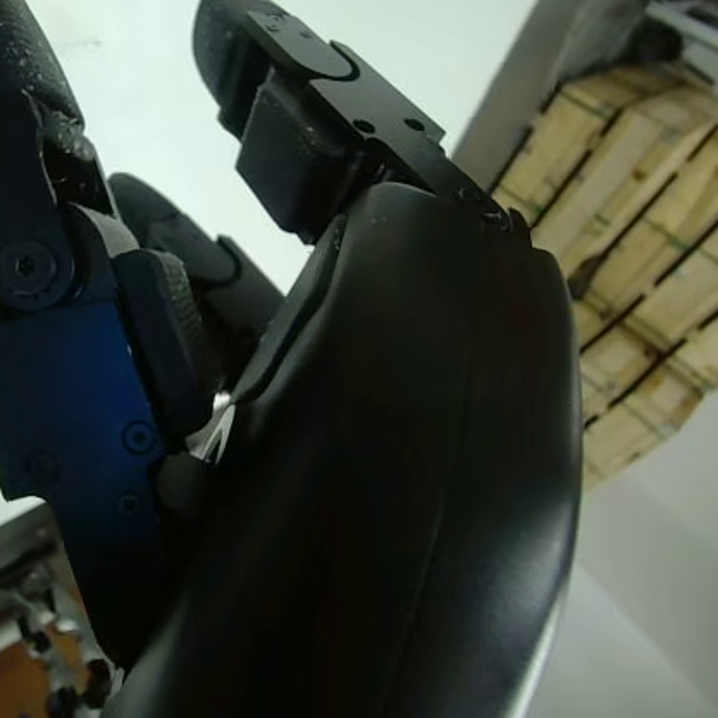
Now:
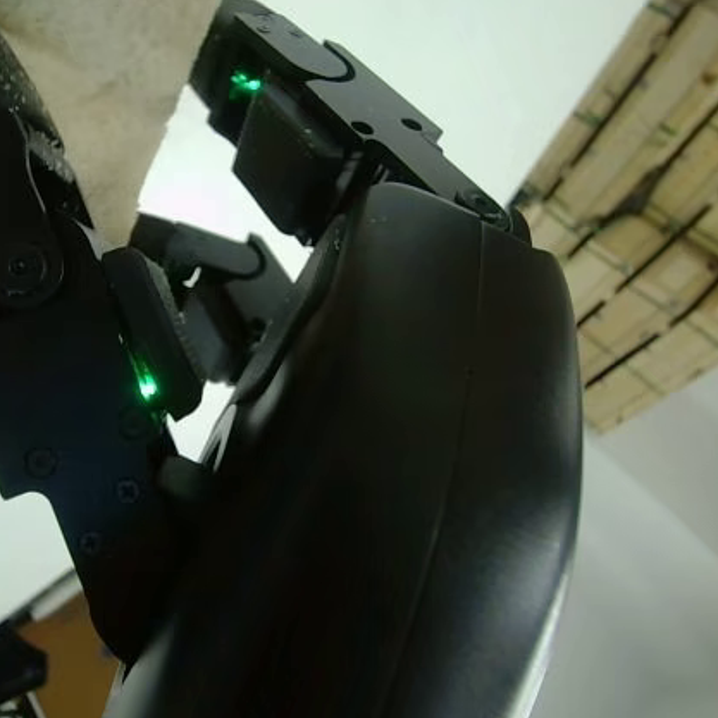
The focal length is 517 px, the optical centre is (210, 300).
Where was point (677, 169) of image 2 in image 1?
[614, 258]
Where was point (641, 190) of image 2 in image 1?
[581, 276]
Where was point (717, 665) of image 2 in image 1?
out of view
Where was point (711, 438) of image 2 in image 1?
[653, 523]
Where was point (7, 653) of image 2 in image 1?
out of view
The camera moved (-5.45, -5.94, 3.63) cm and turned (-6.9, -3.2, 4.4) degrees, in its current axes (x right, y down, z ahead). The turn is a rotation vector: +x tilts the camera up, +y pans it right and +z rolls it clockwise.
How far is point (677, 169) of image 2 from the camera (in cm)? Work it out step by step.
In image 1: (614, 258)
Lens distortion: too large to triangulate
Depth ≈ 239.9 cm
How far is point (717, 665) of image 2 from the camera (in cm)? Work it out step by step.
In image 1: out of view, so can't triangulate
Depth ≈ 321.5 cm
